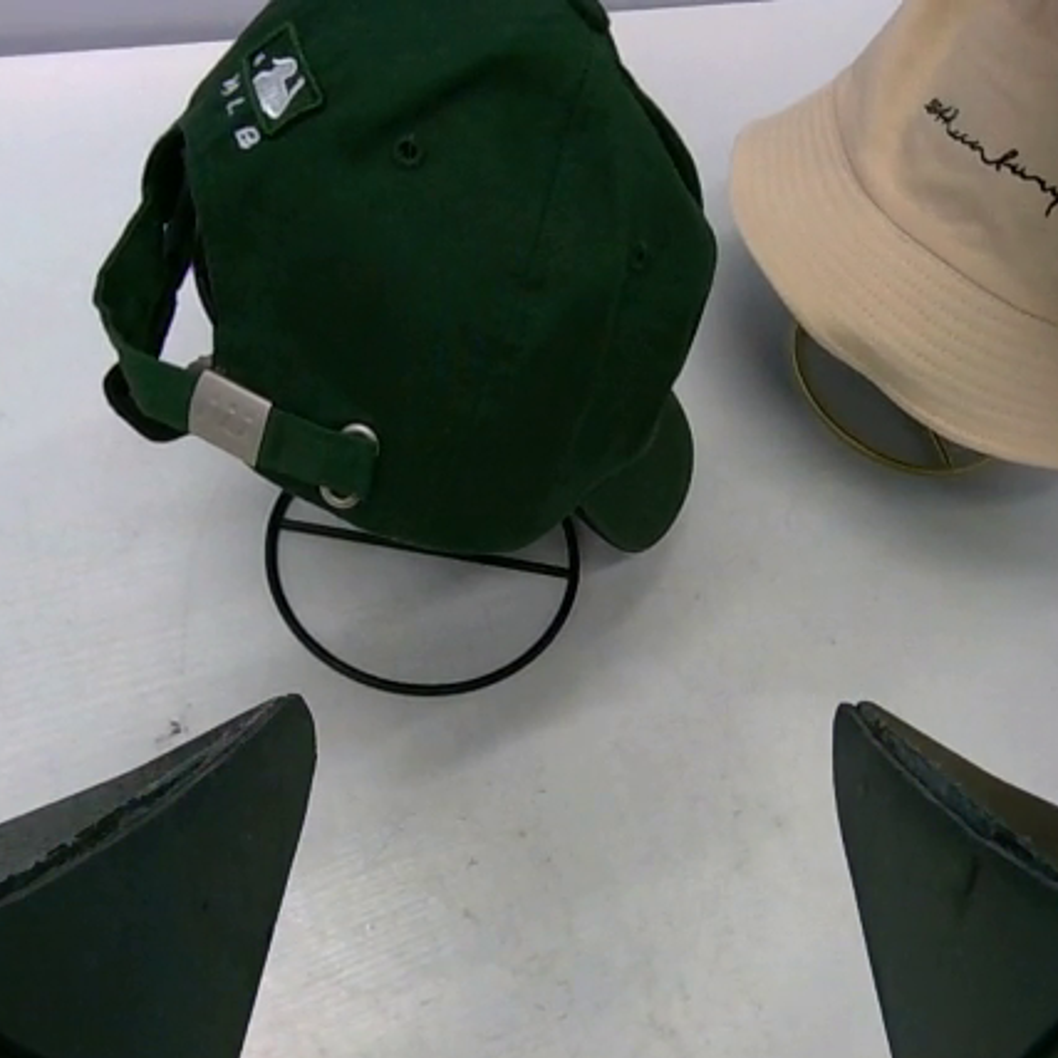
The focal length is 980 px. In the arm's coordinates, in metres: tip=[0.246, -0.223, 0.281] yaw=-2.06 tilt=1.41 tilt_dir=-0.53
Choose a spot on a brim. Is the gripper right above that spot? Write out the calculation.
Brim: at (1002, 382)
Spot straight below the gripper: (434, 977)
Offset right in the picture ~ 0.205 m
Offset up in the picture ~ 0.232 m
Picture right, in the arm's axes = (cos(yaw), sin(yaw)) = (cos(-2.06), sin(-2.06)) = (-0.470, -0.883)
Picture up, in the arm's axes = (-sin(yaw), cos(yaw)) = (0.883, -0.470)
Move = offset right * picture right + offset up * picture up = 0.205 * (-0.470, -0.883) + 0.232 * (0.883, -0.470) = (0.109, -0.290) m
Target = tip + move = (0.246, -0.223) + (0.109, -0.290) = (0.355, -0.513) m
Distance to move = sqrt(0.109**2 + (-0.290)**2) = 0.310 m
Lined up (within 0.02 m)? 0.310 >= 0.02, so no
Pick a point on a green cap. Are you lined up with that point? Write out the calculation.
Green cap: at (429, 209)
Spot straight below the gripper: (434, 977)
Offset right in the picture ~ -0.035 m
Offset up in the picture ~ 0.139 m
Picture right, in the arm's axes = (cos(yaw), sin(yaw)) = (cos(-2.06), sin(-2.06)) = (-0.470, -0.883)
Picture up, in the arm's axes = (-sin(yaw), cos(yaw)) = (0.883, -0.470)
Move = offset right * picture right + offset up * picture up = -0.035 * (-0.470, -0.883) + 0.139 * (0.883, -0.470) = (0.139, -0.034) m
Target = tip + move = (0.246, -0.223) + (0.139, -0.034) = (0.385, -0.257) m
Distance to move = sqrt(0.139**2 + (-0.034)**2) = 0.143 m
Lined up (within 0.02 m)? 0.143 >= 0.02, so no
